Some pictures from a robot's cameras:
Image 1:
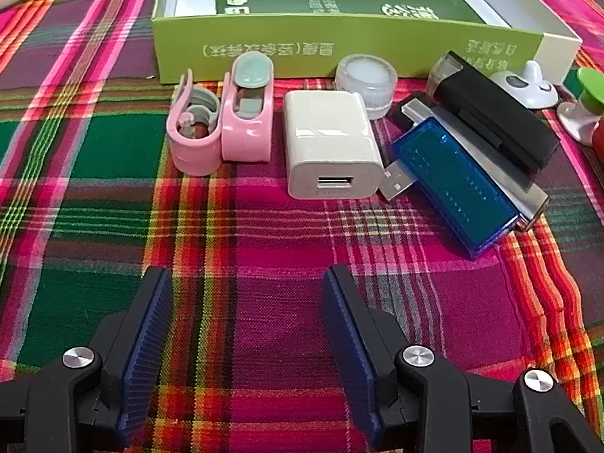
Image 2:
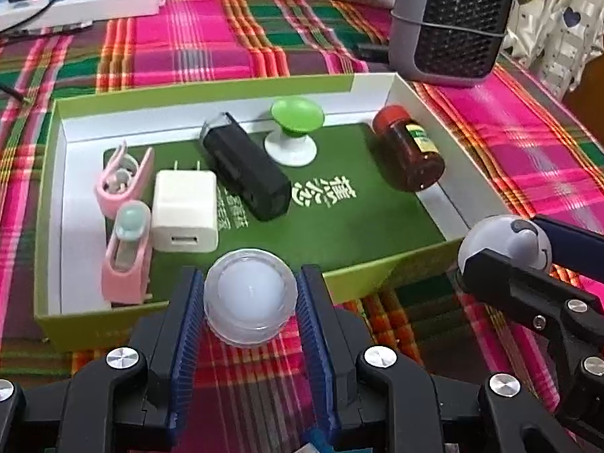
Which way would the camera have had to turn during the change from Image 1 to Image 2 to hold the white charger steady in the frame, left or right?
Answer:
left
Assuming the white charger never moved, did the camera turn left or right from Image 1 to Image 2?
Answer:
right
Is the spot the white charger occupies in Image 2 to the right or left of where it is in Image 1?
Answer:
left
